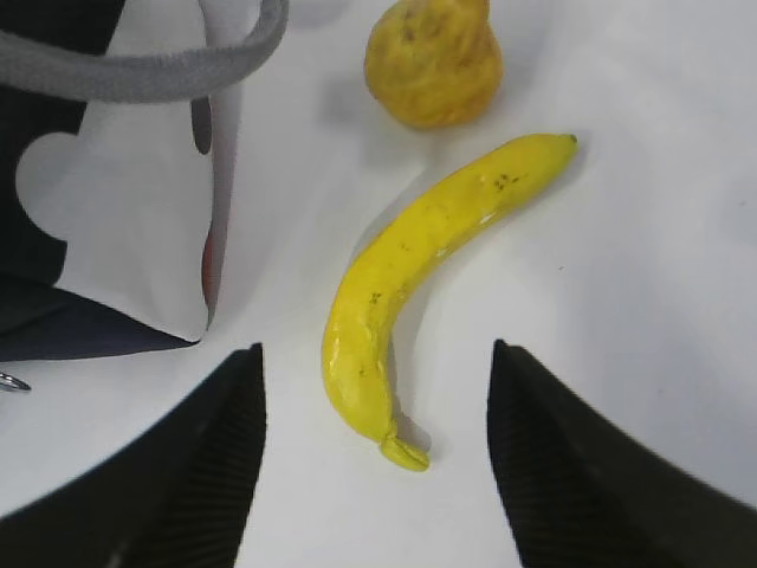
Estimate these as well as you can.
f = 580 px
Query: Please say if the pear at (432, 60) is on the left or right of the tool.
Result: right
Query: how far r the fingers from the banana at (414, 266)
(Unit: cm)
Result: 16.6 centimeters
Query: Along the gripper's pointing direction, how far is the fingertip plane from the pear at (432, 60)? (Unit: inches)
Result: 7.9 inches
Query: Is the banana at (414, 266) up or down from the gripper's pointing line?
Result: down
